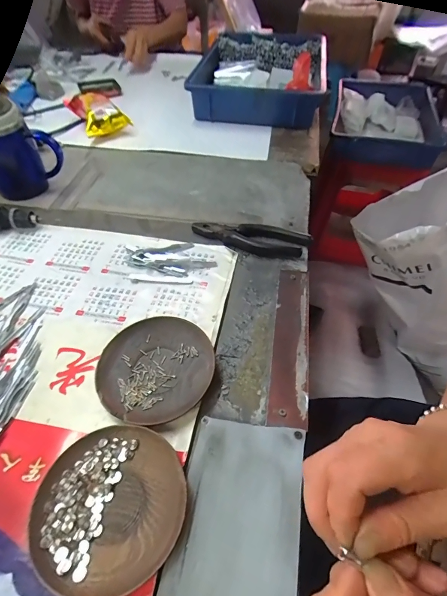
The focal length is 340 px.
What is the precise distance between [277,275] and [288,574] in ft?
0.984

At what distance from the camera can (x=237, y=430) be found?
30.2cm

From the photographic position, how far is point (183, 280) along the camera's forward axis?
435 mm

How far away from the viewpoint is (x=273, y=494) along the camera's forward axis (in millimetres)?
267

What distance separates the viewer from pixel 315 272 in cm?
122.6

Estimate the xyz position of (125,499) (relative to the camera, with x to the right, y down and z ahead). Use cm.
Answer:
(-7.9, 16.3, 27.2)

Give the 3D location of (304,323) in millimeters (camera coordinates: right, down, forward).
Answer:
(92, 29, 384)

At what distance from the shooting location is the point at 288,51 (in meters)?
1.006

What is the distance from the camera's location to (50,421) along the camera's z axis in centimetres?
32.0

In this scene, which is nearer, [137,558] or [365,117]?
[137,558]

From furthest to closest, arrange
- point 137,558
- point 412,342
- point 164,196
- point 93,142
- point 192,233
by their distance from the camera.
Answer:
1. point 412,342
2. point 93,142
3. point 164,196
4. point 192,233
5. point 137,558

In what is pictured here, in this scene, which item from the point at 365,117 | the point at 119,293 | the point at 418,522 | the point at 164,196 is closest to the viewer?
the point at 418,522

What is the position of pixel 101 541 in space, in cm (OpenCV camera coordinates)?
(-9.2, 18.3, 25.3)

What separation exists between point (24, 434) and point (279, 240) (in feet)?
1.235

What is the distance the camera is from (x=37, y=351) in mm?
369

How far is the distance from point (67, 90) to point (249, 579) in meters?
1.112

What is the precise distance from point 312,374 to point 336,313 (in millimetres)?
248

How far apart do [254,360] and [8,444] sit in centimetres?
24.3

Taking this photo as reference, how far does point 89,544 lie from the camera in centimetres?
25.0

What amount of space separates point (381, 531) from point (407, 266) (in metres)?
0.683

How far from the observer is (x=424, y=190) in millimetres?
806

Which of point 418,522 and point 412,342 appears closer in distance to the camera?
point 418,522

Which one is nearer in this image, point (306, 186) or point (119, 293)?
point (119, 293)
